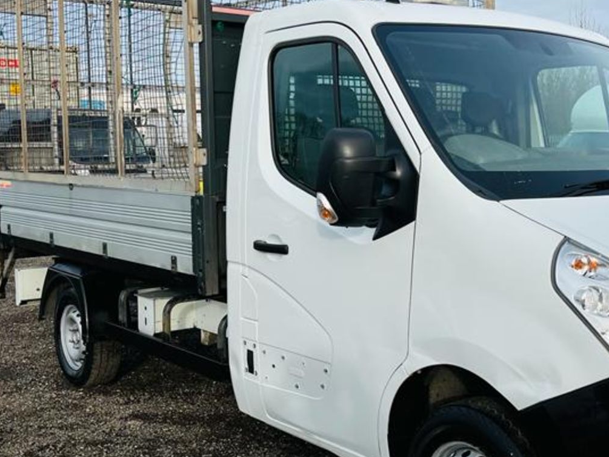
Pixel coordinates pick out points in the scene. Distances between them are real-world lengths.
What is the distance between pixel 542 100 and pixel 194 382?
3.57 meters

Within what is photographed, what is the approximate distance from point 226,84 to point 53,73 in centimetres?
209

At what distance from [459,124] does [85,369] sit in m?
3.68

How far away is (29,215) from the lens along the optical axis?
6749 mm

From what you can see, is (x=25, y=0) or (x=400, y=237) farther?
(x=25, y=0)

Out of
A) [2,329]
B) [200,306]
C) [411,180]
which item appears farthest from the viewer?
[2,329]

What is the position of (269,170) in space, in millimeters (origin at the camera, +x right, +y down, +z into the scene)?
(-149, -260, 4119)

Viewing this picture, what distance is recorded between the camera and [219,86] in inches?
183

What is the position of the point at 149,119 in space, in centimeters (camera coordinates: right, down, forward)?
(-85, -61, 524)

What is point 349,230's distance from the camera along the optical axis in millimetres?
3651

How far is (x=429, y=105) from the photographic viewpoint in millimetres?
3534

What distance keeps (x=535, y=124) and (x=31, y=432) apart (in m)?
3.53

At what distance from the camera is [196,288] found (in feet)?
15.5

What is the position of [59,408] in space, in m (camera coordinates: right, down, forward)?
(-1.54, 1.14, 6.08)

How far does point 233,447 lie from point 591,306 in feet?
9.29

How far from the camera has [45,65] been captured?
6443mm

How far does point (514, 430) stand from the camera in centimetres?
299

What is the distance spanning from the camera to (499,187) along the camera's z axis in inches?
127

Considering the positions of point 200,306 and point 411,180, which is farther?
point 200,306

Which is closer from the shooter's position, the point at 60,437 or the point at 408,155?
the point at 408,155

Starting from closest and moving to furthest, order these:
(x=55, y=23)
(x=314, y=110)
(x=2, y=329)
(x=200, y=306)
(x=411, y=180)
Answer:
1. (x=411, y=180)
2. (x=314, y=110)
3. (x=200, y=306)
4. (x=55, y=23)
5. (x=2, y=329)

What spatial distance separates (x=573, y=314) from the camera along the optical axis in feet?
9.13

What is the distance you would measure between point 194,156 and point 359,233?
4.30 ft
